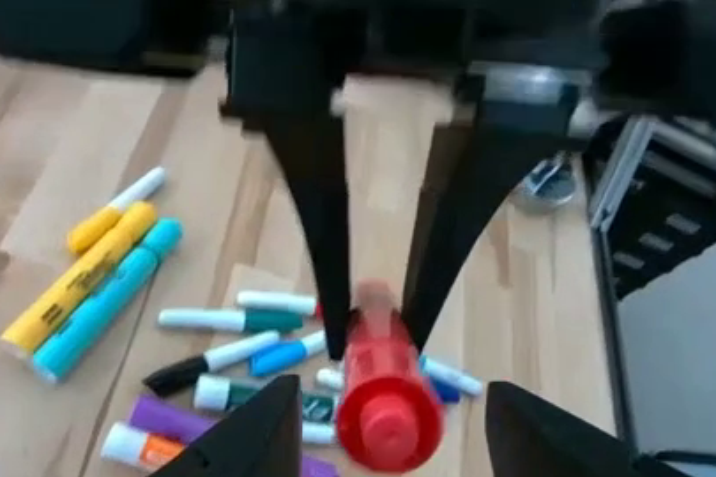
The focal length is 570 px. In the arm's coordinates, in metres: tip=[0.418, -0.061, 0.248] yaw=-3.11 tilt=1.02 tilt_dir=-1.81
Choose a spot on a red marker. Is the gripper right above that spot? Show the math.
Red marker: pixel (389, 414)
Where the gripper would land: (402, 403)
Error right in the image ≈ -0.009 m
Error up in the image ≈ -0.009 m
Image right, in the arm's axes = (cos(yaw), sin(yaw)) = (cos(-3.11), sin(-3.11)) = (-1.000, -0.032)
Image up, in the arm's axes = (-sin(yaw), cos(yaw)) = (0.032, -1.000)
Move = error right * image right + error up * image up = -0.009 * (-1.000, -0.032) + (-0.009) * (0.032, -1.000) = (0.009, 0.009) m
Goal = tip + move = (0.418, -0.061) + (0.009, 0.009) = (0.427, -0.052) m
Length of the move = sqrt(0.009^2 + 0.009^2) = 0.013 m
Lined up (within 0.02 m)? 0.013 < 0.02, so yes
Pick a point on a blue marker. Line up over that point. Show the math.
Blue marker: pixel (55, 359)
Where the gripper would land: (402, 403)
Error right in the image ≈ -0.086 m
Error up in the image ≈ 0.098 m
Image right, in the arm's axes = (cos(yaw), sin(yaw)) = (cos(-3.11), sin(-3.11)) = (-1.000, -0.032)
Image up, in the arm's axes = (-sin(yaw), cos(yaw)) = (0.032, -1.000)
Move = error right * image right + error up * image up = -0.086 * (-1.000, -0.032) + 0.098 * (0.032, -1.000) = (0.089, -0.095) m
Goal = tip + move = (0.418, -0.061) + (0.089, -0.095) = (0.507, -0.156) m
Length of the move = sqrt(0.089^2 + (-0.095)^2) = 0.130 m
Lined up before the move (within 0.02 m)? 0.130 >= 0.02, so no
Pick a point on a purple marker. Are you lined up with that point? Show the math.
Purple marker: pixel (158, 416)
Where the gripper would land: (402, 403)
Error right in the image ≈ -0.030 m
Error up in the image ≈ 0.078 m, after correcting for the viewing angle (in raw pixels, the point is below the landing spot)
Image right, in the arm's axes = (cos(yaw), sin(yaw)) = (cos(-3.11), sin(-3.11)) = (-1.000, -0.032)
Image up, in the arm's axes = (-sin(yaw), cos(yaw)) = (0.032, -1.000)
Move = error right * image right + error up * image up = -0.030 * (-1.000, -0.032) + 0.078 * (0.032, -1.000) = (0.032, -0.077) m
Goal = tip + move = (0.418, -0.061) + (0.032, -0.077) = (0.450, -0.138) m
Length of the move = sqrt(0.032^2 + (-0.077)^2) = 0.083 m
Lined up (within 0.02 m)? 0.083 >= 0.02, so no
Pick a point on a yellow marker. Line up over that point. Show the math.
Yellow marker: pixel (36, 324)
Where the gripper would land: (402, 403)
Error right in the image ≈ -0.100 m
Error up in the image ≈ 0.115 m
Image right, in the arm's axes = (cos(yaw), sin(yaw)) = (cos(-3.11), sin(-3.11)) = (-1.000, -0.032)
Image up, in the arm's axes = (-sin(yaw), cos(yaw)) = (0.032, -1.000)
Move = error right * image right + error up * image up = -0.100 * (-1.000, -0.032) + 0.115 * (0.032, -1.000) = (0.104, -0.112) m
Goal = tip + move = (0.418, -0.061) + (0.104, -0.112) = (0.522, -0.173) m
Length of the move = sqrt(0.104^2 + (-0.112)^2) = 0.153 m
Lined up before the move (within 0.02 m)? 0.153 >= 0.02, so no
